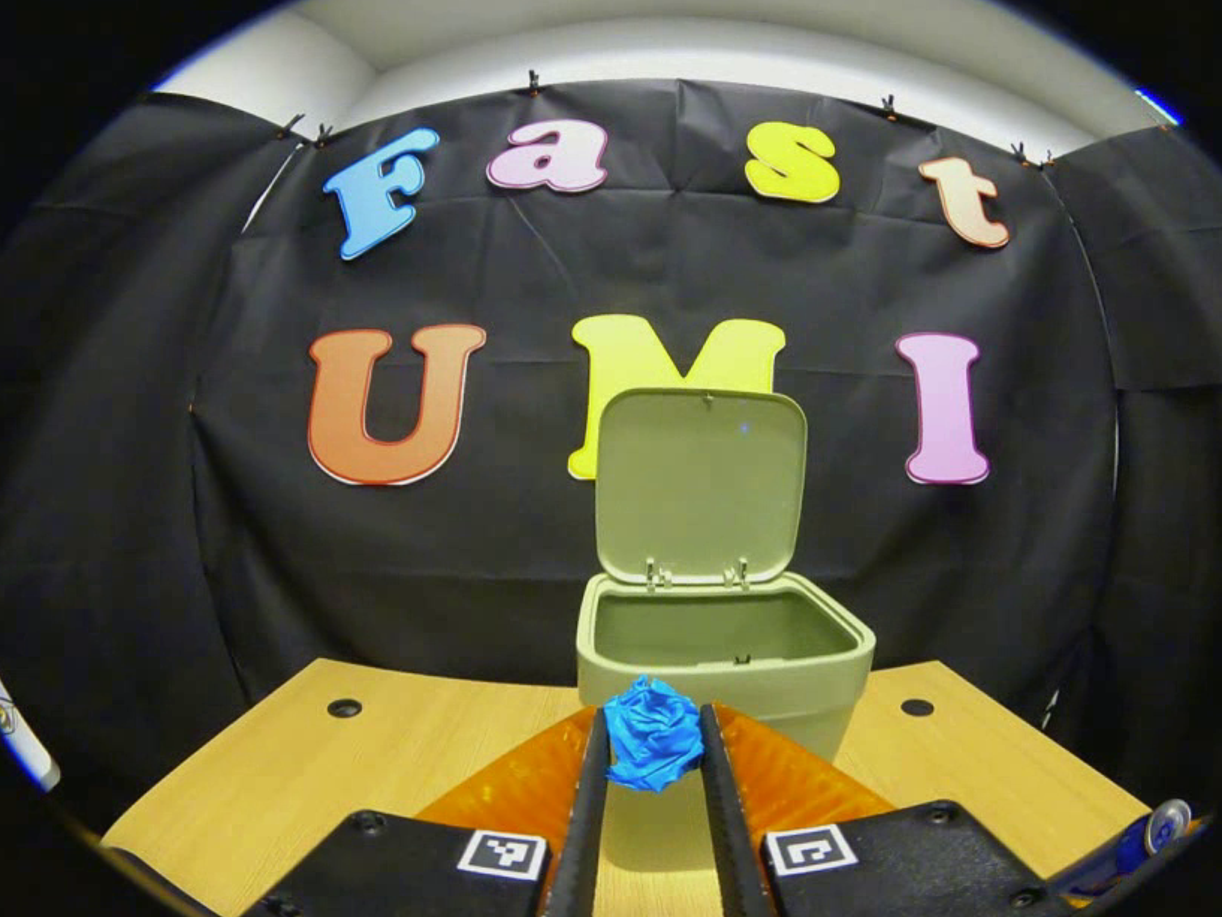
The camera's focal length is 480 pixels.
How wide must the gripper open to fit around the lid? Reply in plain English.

18.9 cm

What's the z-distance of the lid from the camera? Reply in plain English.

Around 42.0 cm.

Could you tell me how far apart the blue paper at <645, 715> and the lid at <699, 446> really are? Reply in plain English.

Approximately 32.2 cm.

